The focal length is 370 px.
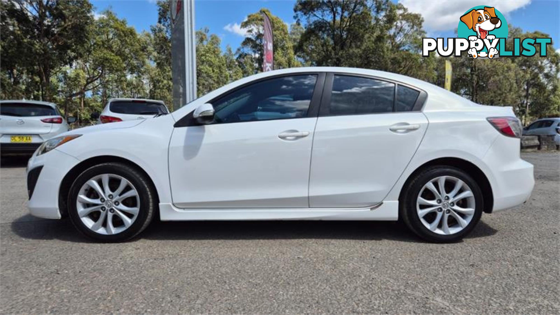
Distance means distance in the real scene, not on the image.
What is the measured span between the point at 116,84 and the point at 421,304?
101ft

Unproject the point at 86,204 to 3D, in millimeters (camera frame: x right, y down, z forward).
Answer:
(-1718, 422, 3246)

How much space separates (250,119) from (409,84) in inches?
59.8

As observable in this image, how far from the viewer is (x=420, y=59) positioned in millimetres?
26828

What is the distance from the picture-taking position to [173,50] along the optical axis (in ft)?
30.2

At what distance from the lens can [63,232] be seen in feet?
11.7

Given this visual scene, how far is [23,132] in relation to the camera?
796cm

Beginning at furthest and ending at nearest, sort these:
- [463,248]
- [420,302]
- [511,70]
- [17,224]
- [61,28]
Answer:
[511,70] → [61,28] → [17,224] → [463,248] → [420,302]

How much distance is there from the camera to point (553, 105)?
4156 cm

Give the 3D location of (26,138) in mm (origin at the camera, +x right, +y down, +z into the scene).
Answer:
(-5549, -426, 7988)

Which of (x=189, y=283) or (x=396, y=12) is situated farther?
(x=396, y=12)

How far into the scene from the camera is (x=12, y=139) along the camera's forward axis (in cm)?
789

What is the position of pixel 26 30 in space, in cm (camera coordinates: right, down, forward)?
(-1119, -560, 1614)

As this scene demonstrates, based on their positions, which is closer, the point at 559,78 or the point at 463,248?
the point at 463,248

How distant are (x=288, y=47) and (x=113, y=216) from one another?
125 ft

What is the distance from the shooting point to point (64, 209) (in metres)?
3.30

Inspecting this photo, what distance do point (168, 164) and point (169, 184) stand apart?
7.1 inches

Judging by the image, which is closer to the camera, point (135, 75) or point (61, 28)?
point (61, 28)

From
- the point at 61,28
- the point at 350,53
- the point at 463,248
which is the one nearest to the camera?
the point at 463,248

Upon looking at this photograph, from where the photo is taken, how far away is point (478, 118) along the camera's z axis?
3256mm

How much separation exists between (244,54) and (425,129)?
3815 centimetres

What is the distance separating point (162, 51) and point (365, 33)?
17166 millimetres

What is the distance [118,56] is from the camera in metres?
22.8
